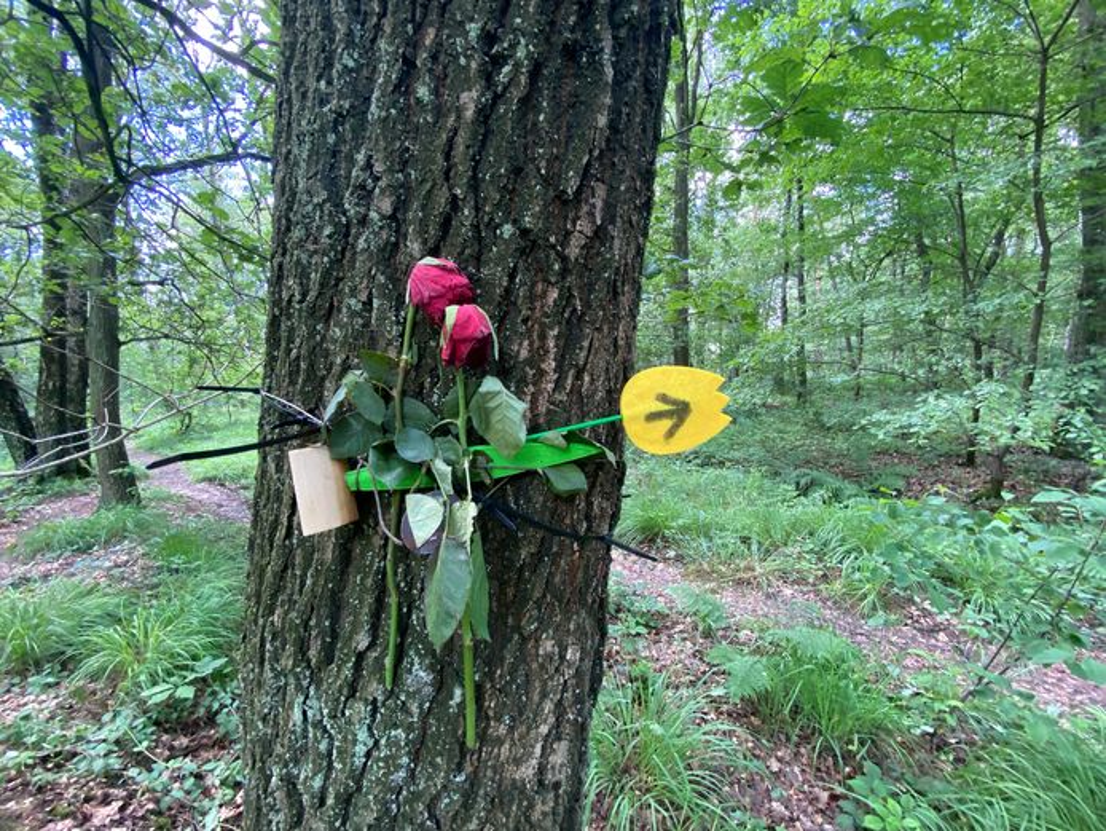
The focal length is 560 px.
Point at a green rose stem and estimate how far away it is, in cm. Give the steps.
Position in the image: (397, 514)
Endpoints: (388, 686), (407, 307)
Apparent span = √((407 - 388)² + (686 - 307)²) = 379 px
True span ≈ 33.7 cm
Depth = focal length · true span / apparent span = 560 · 33.7 / 379 = 49.8 cm
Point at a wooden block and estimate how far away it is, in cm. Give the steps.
Position in the image: (321, 490)
Endpoints: (306, 447), (332, 527)
Apparent span = √((332 - 306)² + (527 - 447)²) = 84 px
True span ≈ 7.3 cm
Depth = focal length · true span / apparent span = 560 · 7.3 / 84 = 48.7 cm
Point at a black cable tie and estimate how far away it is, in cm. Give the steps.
Position in the image: (561, 530)
Endpoints: (477, 501), (658, 560)
Apparent span = √((658 - 477)² + (560 - 501)²) = 190 px
True span ≈ 17.0 cm
Depth = focal length · true span / apparent span = 560 · 17.0 / 190 = 50.1 cm
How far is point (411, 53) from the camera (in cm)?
50.3
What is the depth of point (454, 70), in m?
0.50
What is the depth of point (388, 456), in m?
0.49
